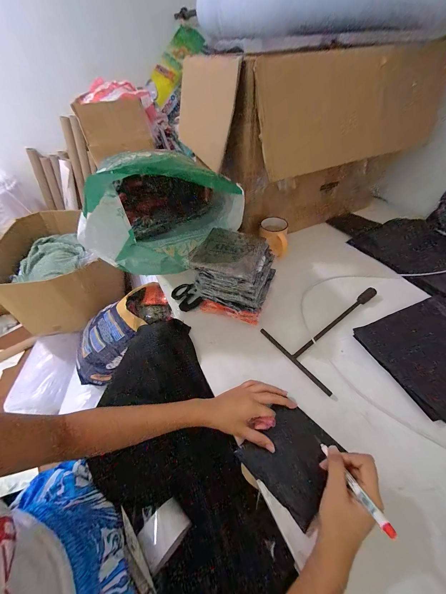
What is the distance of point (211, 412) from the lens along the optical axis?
0.356 metres

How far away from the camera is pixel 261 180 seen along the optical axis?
0.582 meters

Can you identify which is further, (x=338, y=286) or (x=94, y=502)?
(x=338, y=286)

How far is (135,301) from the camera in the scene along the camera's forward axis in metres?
1.011

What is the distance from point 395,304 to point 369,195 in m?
0.449

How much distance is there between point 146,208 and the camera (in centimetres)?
73.3

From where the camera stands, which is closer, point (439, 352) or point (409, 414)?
point (409, 414)

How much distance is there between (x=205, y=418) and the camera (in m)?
0.354

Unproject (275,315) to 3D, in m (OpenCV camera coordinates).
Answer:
(0.128, 0.044, 0.537)

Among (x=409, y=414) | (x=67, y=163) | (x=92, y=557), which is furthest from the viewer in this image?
(x=67, y=163)

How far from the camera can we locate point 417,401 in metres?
0.383

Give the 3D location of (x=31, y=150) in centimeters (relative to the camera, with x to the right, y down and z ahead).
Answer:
(-133.3, -102.4, 153.0)

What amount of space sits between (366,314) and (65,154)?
2085 mm

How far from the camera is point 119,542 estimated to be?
301mm

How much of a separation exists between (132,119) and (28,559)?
1.302 m

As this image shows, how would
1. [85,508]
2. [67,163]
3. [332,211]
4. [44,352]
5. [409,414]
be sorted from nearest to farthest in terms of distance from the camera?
1. [85,508]
2. [409,414]
3. [332,211]
4. [44,352]
5. [67,163]

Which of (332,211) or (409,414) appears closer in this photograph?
(409,414)

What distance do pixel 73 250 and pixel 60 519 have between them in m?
1.306

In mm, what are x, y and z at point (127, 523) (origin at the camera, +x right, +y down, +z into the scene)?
(-147, 348, 336)

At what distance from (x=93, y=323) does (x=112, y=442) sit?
0.786 m

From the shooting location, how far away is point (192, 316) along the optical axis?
0.546 m

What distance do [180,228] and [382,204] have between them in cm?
77.5

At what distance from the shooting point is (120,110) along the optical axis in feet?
2.999
